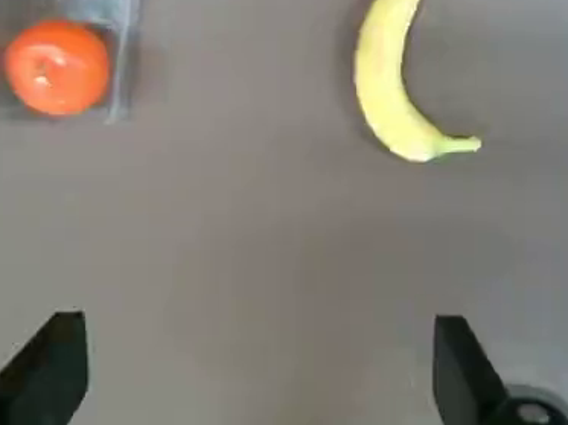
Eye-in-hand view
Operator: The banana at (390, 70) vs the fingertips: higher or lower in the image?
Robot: Higher
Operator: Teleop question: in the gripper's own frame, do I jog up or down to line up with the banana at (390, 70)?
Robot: Up
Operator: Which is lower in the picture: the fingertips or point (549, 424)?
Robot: Point (549, 424)
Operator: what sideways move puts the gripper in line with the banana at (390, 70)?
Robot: Right 8.2cm
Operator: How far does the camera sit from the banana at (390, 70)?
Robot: 49.1cm
